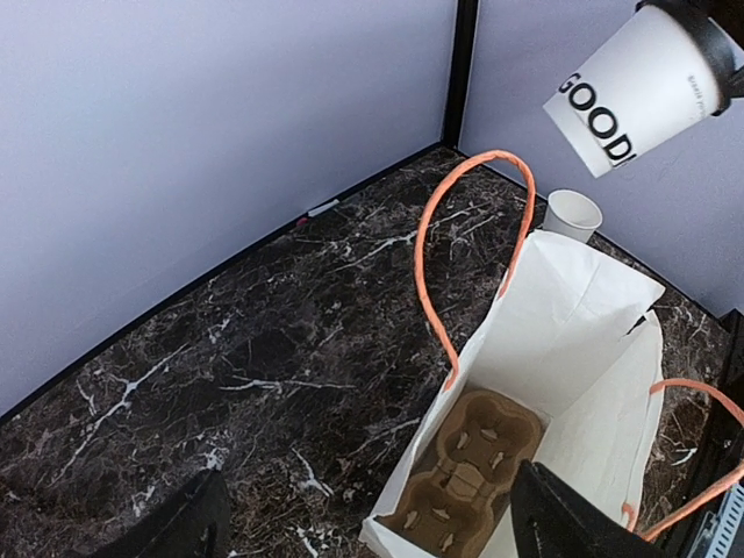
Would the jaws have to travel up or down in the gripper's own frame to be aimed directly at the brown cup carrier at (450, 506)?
Shift down.

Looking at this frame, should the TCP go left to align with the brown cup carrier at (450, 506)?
no

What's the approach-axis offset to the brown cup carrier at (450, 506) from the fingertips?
17 centimetres in the pointing direction.

